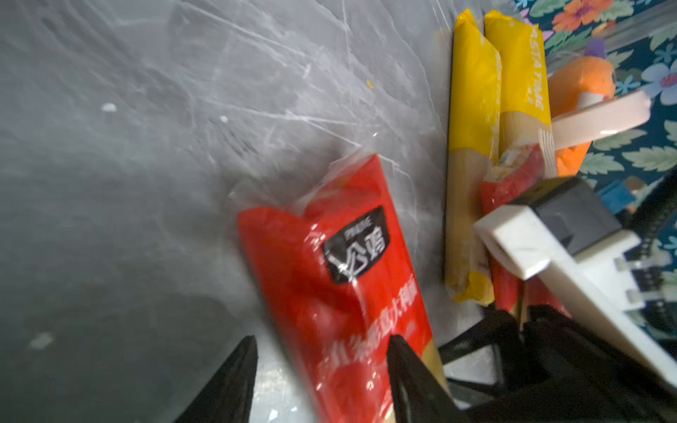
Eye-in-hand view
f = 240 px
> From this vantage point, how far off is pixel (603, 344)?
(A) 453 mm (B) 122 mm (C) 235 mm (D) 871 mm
B
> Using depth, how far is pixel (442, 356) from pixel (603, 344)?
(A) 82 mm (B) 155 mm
A
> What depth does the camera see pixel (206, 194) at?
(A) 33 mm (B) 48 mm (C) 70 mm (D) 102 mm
D
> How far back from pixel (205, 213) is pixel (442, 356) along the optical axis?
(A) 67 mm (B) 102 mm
A
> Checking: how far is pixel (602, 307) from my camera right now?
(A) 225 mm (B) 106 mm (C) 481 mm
B
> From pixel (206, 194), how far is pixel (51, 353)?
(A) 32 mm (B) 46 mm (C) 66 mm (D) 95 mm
C
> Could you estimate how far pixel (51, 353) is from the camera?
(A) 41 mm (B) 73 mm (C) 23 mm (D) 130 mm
B
